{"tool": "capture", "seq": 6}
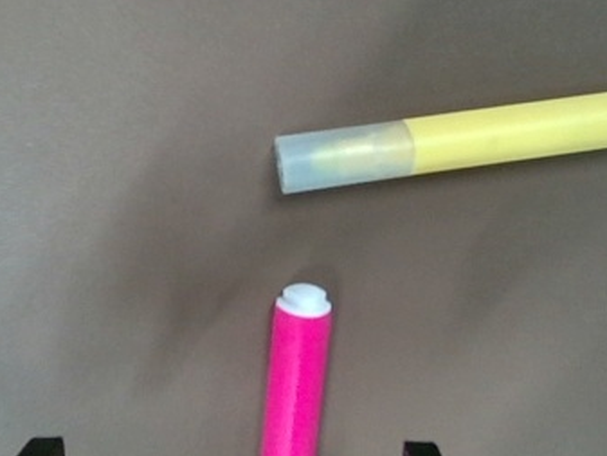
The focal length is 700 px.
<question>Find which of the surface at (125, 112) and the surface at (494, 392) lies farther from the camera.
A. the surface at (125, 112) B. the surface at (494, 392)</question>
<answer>B. the surface at (494, 392)</answer>
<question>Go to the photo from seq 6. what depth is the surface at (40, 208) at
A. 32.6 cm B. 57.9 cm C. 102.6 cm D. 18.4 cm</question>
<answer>D. 18.4 cm</answer>
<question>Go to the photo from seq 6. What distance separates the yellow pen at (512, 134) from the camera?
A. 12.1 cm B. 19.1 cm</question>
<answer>B. 19.1 cm</answer>
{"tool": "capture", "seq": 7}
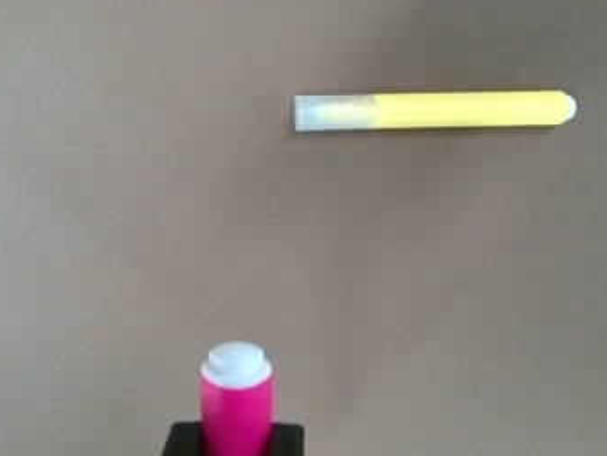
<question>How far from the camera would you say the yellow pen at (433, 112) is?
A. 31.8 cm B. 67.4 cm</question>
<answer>A. 31.8 cm</answer>
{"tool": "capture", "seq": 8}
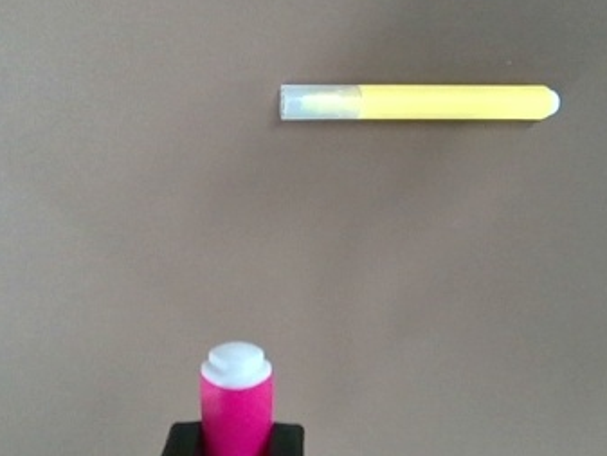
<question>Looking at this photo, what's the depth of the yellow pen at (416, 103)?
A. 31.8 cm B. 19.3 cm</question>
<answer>A. 31.8 cm</answer>
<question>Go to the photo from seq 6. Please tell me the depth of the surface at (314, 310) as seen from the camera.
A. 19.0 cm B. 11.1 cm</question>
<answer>A. 19.0 cm</answer>
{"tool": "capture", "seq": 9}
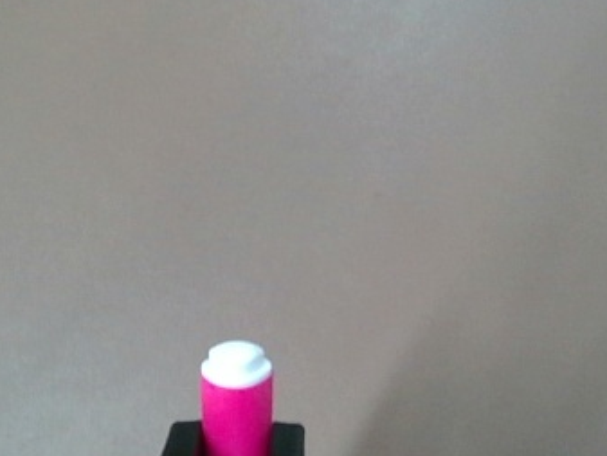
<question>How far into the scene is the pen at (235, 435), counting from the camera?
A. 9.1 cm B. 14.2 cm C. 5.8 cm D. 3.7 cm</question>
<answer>B. 14.2 cm</answer>
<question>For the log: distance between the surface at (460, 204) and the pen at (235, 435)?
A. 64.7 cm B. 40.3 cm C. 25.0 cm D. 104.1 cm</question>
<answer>C. 25.0 cm</answer>
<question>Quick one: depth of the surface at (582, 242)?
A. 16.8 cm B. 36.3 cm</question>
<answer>B. 36.3 cm</answer>
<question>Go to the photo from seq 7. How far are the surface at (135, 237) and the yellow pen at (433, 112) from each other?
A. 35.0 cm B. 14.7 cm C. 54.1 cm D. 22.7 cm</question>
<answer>B. 14.7 cm</answer>
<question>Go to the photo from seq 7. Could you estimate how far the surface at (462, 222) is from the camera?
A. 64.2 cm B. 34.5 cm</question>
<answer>B. 34.5 cm</answer>
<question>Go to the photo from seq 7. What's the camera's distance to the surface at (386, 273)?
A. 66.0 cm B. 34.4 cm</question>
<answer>B. 34.4 cm</answer>
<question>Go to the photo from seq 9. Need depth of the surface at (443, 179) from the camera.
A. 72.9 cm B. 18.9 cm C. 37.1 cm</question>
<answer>C. 37.1 cm</answer>
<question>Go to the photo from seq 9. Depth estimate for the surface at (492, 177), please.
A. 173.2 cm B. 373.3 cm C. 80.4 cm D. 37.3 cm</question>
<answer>D. 37.3 cm</answer>
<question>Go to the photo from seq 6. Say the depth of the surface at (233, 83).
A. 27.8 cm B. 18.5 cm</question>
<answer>B. 18.5 cm</answer>
